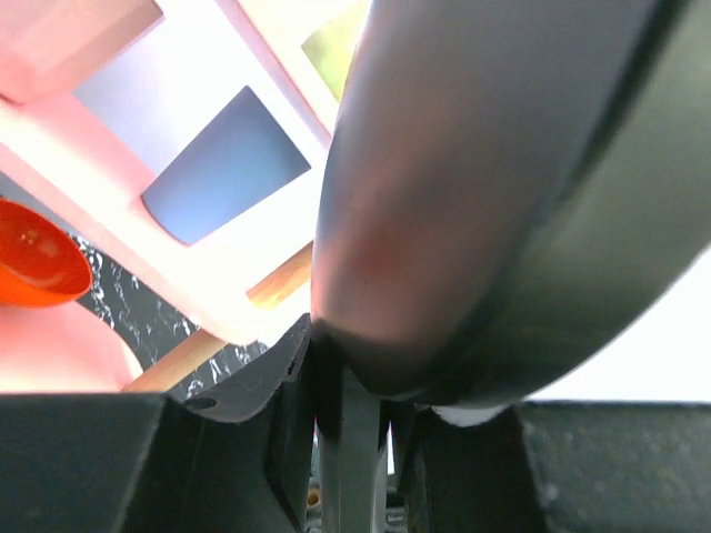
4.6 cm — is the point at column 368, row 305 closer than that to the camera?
no
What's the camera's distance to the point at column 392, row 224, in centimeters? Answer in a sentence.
The camera is separated from the point at column 392, row 224 by 7.3 cm.
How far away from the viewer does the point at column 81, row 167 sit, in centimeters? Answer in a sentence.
By my estimate, the point at column 81, row 167 is 30.1 cm from the camera.
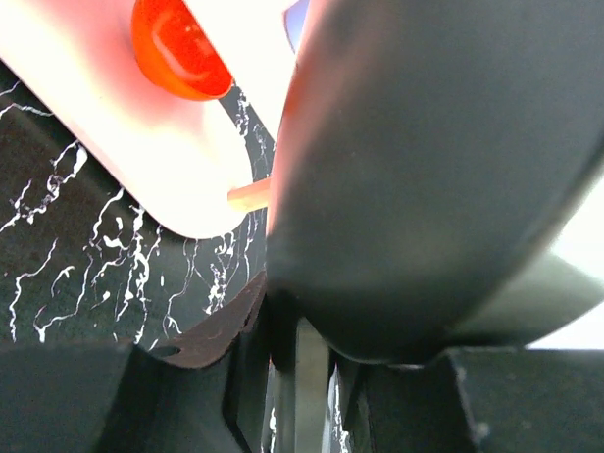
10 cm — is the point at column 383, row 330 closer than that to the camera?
yes
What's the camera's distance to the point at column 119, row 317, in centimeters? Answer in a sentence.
The camera is separated from the point at column 119, row 317 by 33.3 cm.
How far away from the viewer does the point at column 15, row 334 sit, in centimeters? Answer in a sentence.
By my estimate, the point at column 15, row 334 is 26.7 cm from the camera.
